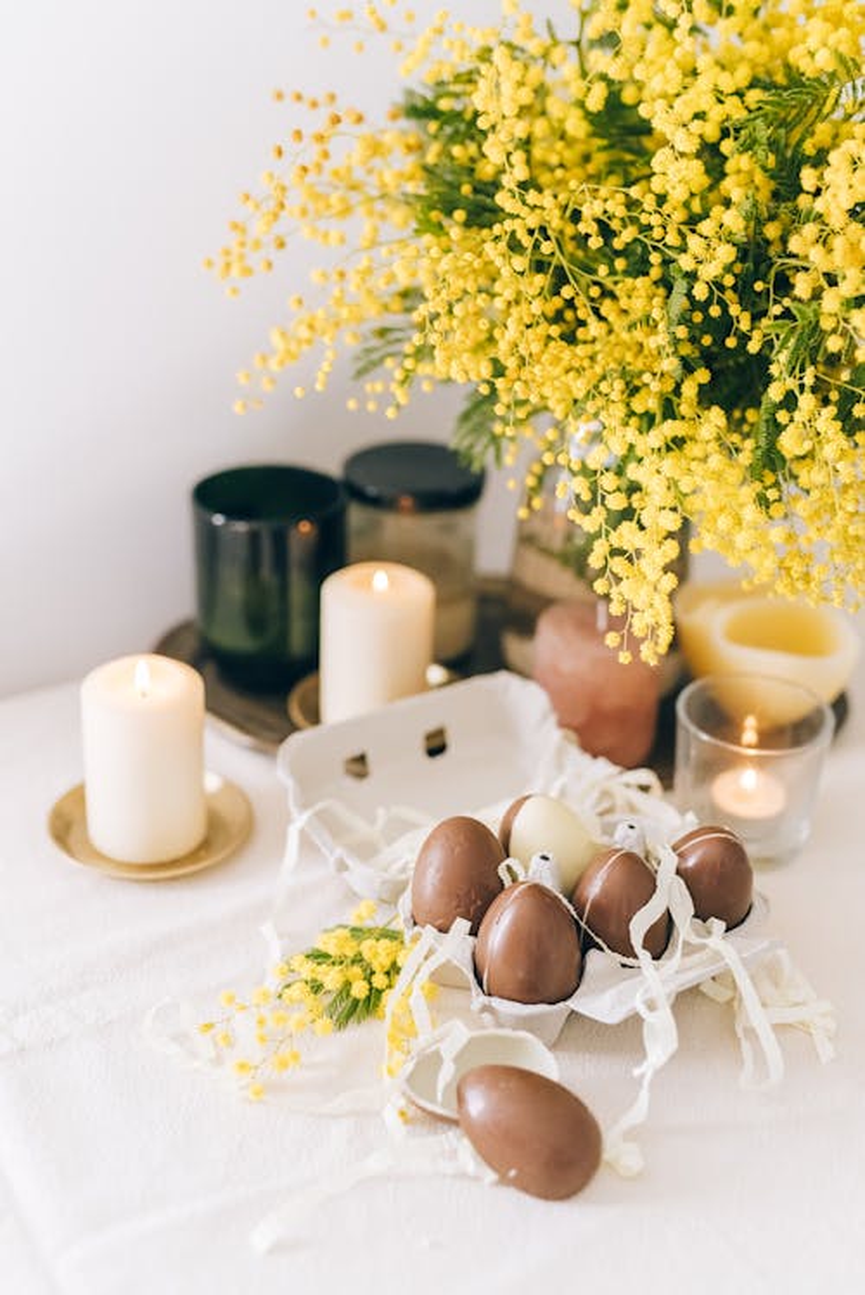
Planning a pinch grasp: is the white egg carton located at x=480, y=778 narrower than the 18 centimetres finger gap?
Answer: yes
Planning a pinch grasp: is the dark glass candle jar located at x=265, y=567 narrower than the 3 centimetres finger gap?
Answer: no
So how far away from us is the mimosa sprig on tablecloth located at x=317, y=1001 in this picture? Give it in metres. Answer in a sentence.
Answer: The distance from the camera to the mimosa sprig on tablecloth located at x=317, y=1001 is 1.006 metres.
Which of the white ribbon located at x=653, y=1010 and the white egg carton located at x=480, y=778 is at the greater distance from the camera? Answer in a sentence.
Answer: Out of the white ribbon located at x=653, y=1010 and the white egg carton located at x=480, y=778, the one further from the camera is the white egg carton.
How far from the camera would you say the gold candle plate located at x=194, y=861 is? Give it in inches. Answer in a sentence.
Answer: The camera is separated from the gold candle plate located at x=194, y=861 by 43.8 inches.
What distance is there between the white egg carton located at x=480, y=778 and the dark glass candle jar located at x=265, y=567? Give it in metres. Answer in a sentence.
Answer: Measured point to point, the white egg carton located at x=480, y=778 and the dark glass candle jar located at x=265, y=567 are 0.151 metres apart.
